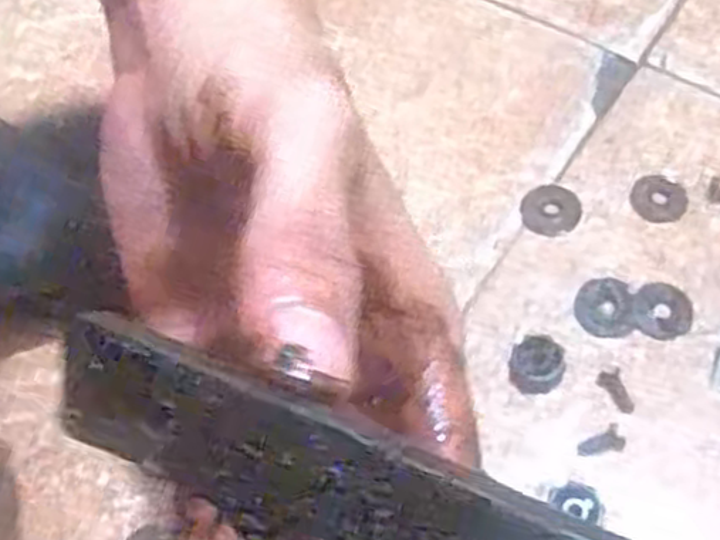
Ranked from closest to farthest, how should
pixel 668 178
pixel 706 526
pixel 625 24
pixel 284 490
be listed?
pixel 284 490 < pixel 706 526 < pixel 668 178 < pixel 625 24

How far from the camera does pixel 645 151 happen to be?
52.0 centimetres

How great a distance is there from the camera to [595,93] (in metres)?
0.54

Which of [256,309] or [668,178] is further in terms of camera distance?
[668,178]

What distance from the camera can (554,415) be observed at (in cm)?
45.5

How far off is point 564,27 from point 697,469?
0.26 m

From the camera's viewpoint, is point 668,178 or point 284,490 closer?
point 284,490

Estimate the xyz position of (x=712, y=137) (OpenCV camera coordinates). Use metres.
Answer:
(0.182, -0.069, 0.522)

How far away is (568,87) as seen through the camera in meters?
0.55

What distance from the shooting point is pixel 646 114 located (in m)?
0.53

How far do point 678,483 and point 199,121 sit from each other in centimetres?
31.3

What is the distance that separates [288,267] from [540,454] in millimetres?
306

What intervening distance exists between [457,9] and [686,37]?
129 millimetres

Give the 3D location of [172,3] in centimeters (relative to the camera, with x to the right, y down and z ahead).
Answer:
(-4.3, -6.1, 23.1)

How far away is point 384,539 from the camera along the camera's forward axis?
0.491 ft

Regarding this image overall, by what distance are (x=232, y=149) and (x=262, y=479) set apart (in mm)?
68

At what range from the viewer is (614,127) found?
0.53 meters

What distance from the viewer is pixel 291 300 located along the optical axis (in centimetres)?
16.3

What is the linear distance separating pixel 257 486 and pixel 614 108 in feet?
1.40

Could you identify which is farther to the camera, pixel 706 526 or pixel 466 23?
pixel 466 23

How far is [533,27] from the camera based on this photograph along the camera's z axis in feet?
1.88

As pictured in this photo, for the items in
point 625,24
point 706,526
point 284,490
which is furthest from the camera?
point 625,24

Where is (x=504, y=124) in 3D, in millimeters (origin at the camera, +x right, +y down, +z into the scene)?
(77, -78, 539)
